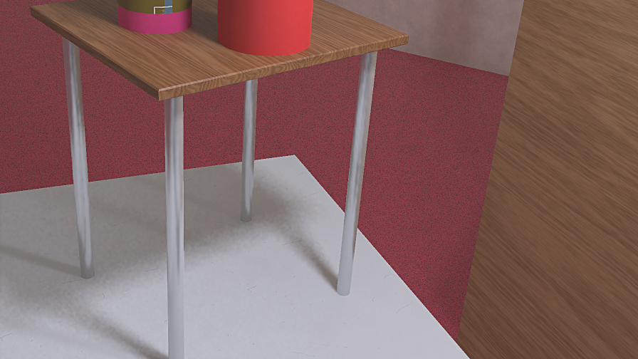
Which one is less deep in the scene, point (560, 82) or point (364, 191)?
point (560, 82)

Where along the depth axis is point (252, 179), counting from the camera? Report lengths in m.
0.821

Does point (85, 243) lie beyond 1.3 m of the camera? Answer yes or no.
No.

What's the range from the camera to point (245, 177)? Report lengths in m.
0.817

From the camera, how far is point (606, 111)? Report lengths in m.
0.923

Judge whether point (315, 45) lies more than 0.3 m away from the camera. Answer yes or no.
Yes.

Checking: how far is point (252, 179) from point (85, 243)? Report lengths in m.
0.181

